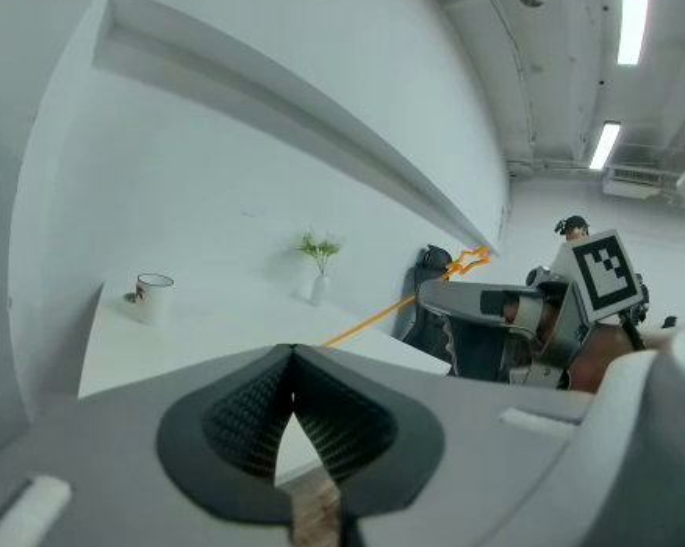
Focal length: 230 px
The real-world distance between the point at x=96, y=372 and the point at x=451, y=211 is approximately 2.270 m.
The straight-line distance between the point at x=179, y=130 and the point at x=94, y=122 is 0.235 m.
From the point at x=204, y=346 to the point at x=491, y=166 it is 3.549 m.
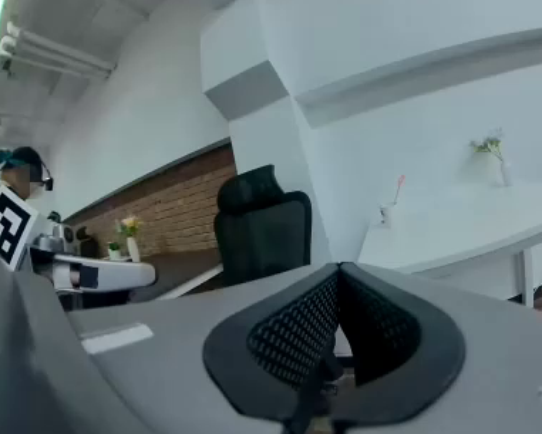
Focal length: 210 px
The real-world distance between the point at x=373, y=70 and the point at x=362, y=120 is approximately 0.269 m.
The straight-line distance between the point at x=363, y=37 and the point at x=151, y=238 is 2.292 m.
From the point at x=283, y=242 to the point at x=465, y=204 it is 0.795 m.
